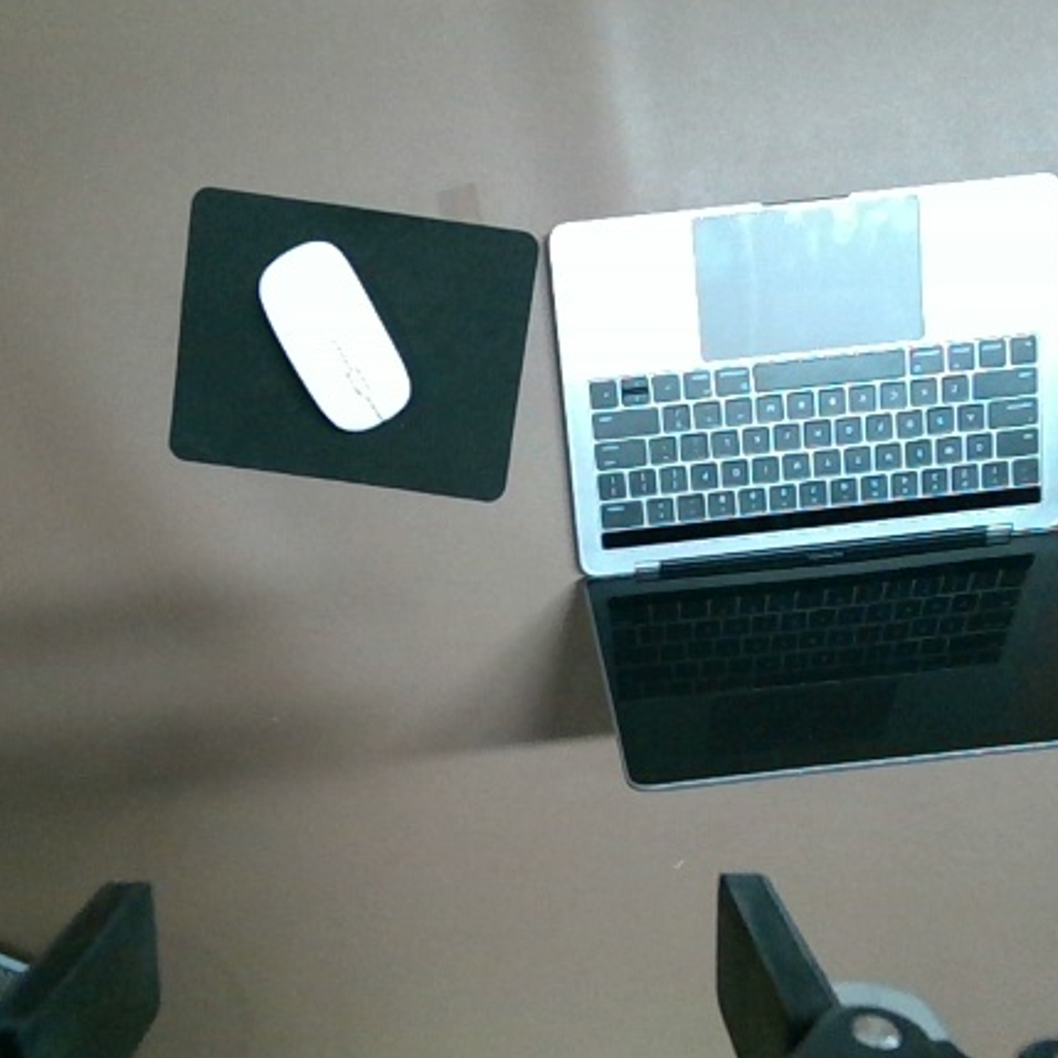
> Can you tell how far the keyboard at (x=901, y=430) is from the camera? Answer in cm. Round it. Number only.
58
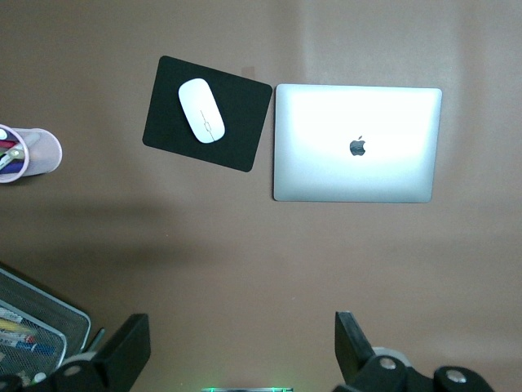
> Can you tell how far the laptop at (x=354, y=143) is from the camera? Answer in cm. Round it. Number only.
58
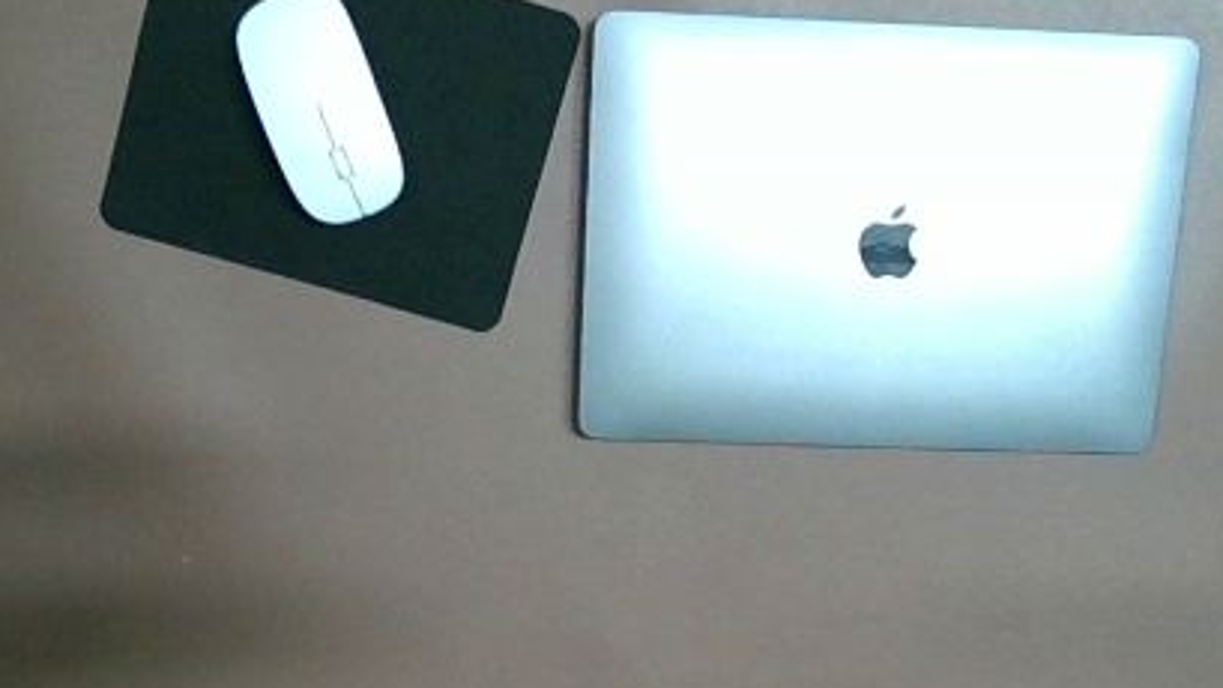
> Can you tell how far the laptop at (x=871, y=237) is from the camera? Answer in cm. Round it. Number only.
59
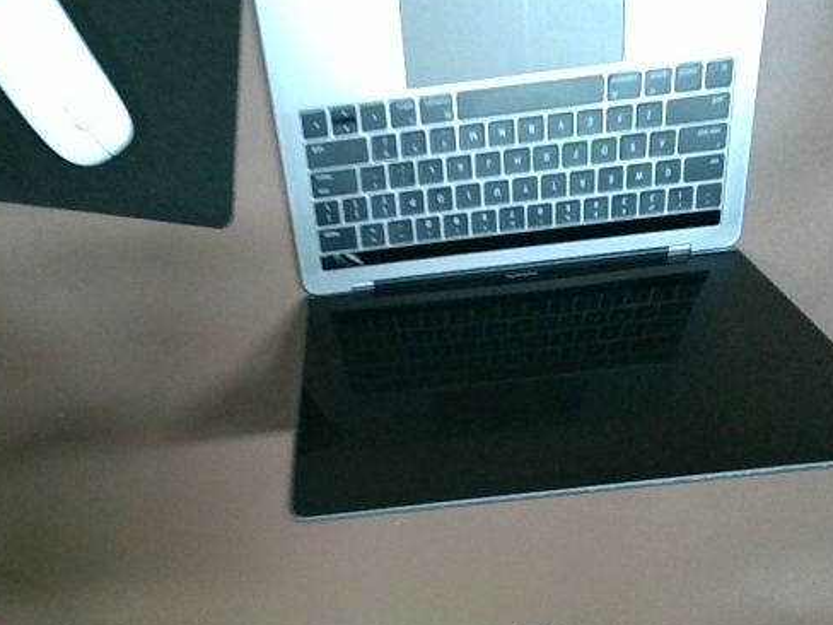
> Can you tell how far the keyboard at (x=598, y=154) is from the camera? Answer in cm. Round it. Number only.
43
